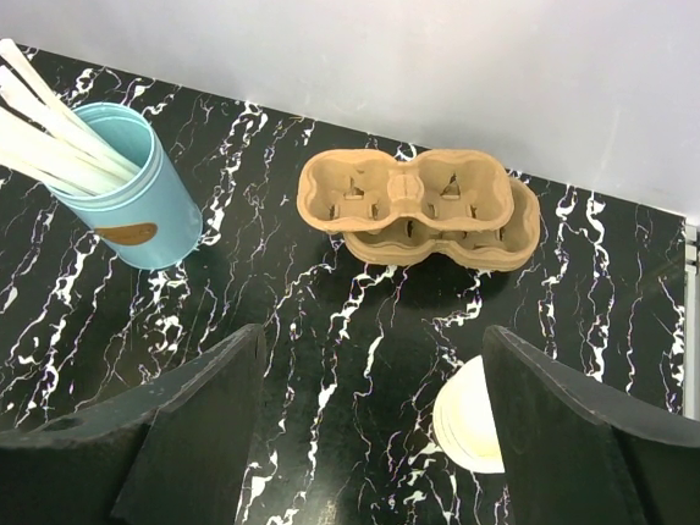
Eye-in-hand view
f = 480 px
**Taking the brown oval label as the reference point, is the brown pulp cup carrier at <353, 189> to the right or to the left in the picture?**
Right.

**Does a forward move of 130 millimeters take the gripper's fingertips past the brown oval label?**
Nope.

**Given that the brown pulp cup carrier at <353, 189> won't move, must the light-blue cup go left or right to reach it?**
Right.

